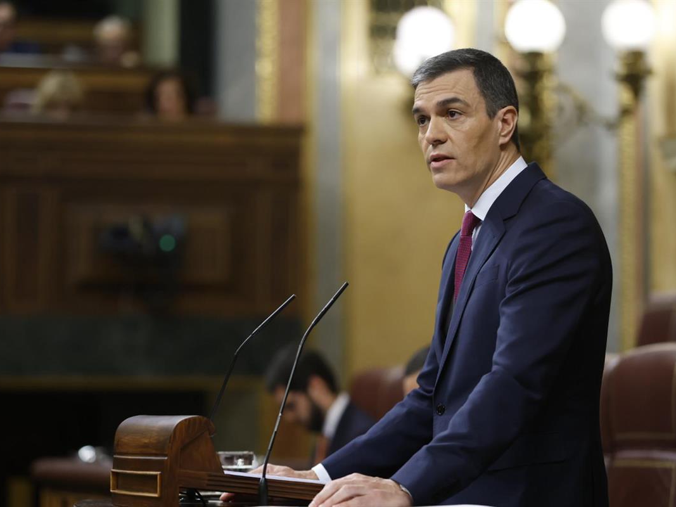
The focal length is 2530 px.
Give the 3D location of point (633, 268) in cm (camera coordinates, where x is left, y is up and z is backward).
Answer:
(-156, -8, -1333)

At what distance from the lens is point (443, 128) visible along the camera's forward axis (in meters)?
4.21

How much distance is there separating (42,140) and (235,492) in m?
9.98

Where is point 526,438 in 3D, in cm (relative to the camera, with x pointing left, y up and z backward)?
(-29, -29, -393)

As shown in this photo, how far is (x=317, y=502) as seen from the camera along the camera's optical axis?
11.6 feet

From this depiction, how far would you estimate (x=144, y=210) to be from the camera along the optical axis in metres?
13.8

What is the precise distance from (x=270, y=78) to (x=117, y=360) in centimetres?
229

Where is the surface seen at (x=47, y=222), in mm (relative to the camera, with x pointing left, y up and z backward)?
(1560, 165, -13588)

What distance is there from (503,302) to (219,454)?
1225 mm

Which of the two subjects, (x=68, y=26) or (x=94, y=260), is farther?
(x=68, y=26)

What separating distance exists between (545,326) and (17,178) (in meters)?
10.0

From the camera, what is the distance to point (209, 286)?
13805 mm

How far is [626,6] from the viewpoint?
11.7 metres

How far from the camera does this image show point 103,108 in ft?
52.6

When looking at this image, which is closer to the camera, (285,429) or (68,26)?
(285,429)

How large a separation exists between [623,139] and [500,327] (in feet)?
31.6

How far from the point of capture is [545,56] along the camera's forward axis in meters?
13.5

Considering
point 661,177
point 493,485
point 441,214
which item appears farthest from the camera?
point 441,214

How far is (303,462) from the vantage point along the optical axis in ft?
37.9

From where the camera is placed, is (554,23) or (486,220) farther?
(554,23)

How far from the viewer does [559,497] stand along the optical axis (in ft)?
12.8

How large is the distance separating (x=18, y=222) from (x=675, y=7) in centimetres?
382

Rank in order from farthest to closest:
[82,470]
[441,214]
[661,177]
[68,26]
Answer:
[68,26]
[441,214]
[661,177]
[82,470]
